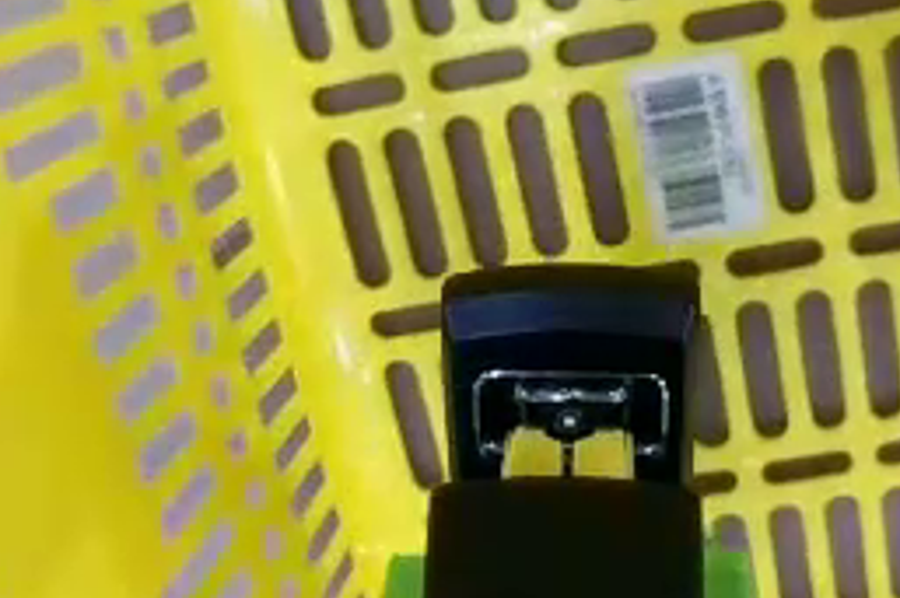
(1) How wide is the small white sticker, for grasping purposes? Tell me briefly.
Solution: From the image, the width of the small white sticker is estimated at 23 mm.
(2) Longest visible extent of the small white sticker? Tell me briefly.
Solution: The longest visible dimension of the small white sticker is 38 mm.
